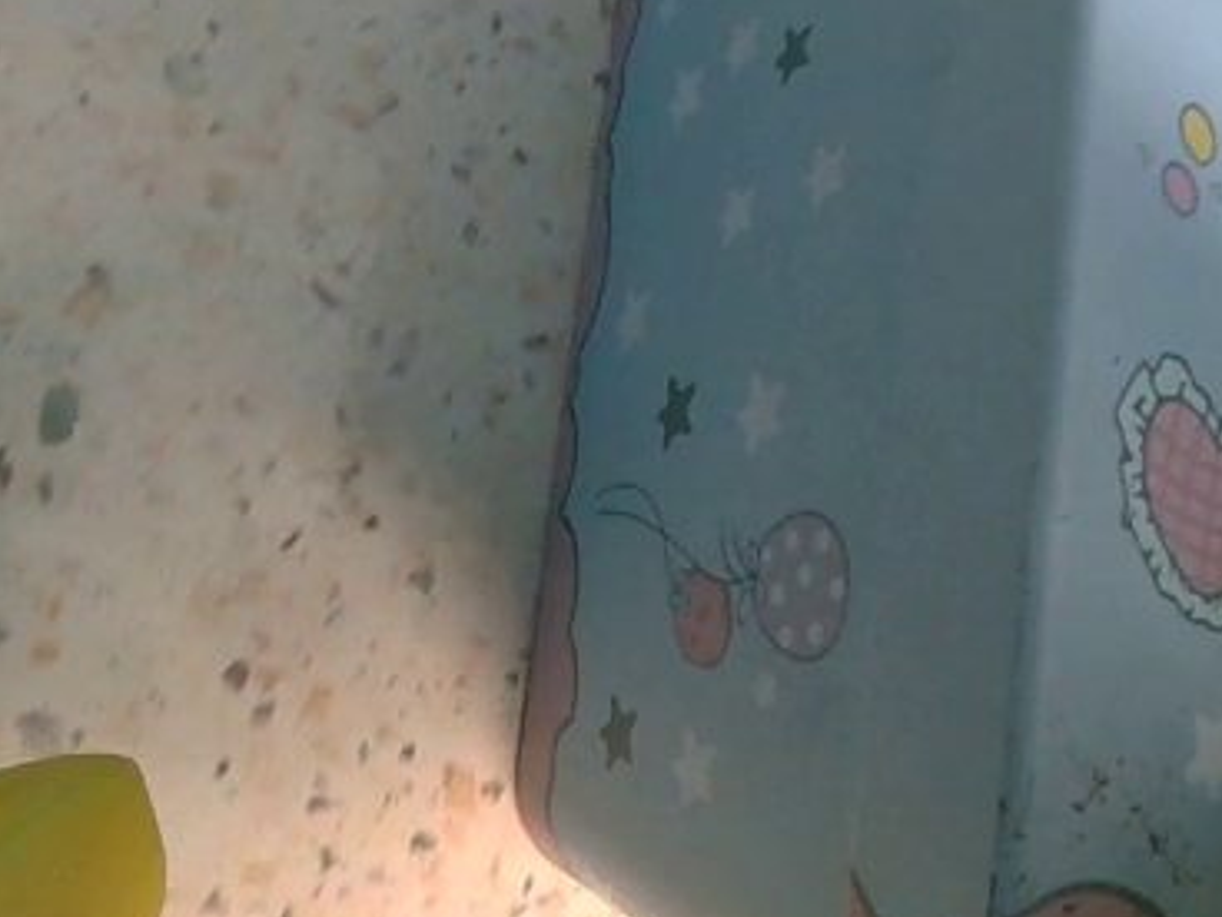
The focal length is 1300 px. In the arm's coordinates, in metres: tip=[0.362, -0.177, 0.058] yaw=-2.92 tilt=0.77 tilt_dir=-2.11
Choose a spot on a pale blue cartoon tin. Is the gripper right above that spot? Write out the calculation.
Pale blue cartoon tin: at (1177, 320)
Going straight down, the gripper lands at: (734, 828)
Error right in the picture ≈ 0.017 m
Error up in the picture ≈ 0.035 m
Picture right, in the arm's axes = (cos(yaw), sin(yaw)) = (cos(-2.92), sin(-2.92)) = (-0.976, -0.220)
Picture up, in the arm's axes = (-sin(yaw), cos(yaw)) = (0.220, -0.976)
Move = error right × picture right + error up × picture up = 0.017 × (-0.976, -0.220) + 0.035 × (0.220, -0.976) = (-0.009, -0.038) m
Target = tip + move = (0.362, -0.177) + (-0.009, -0.038) = (0.353, -0.215) m
Length of the move = √((-0.009)² + (-0.038)²) = 0.039 m
Lined up (within 0.02 m)? 0.039 ≥ 0.02, so no
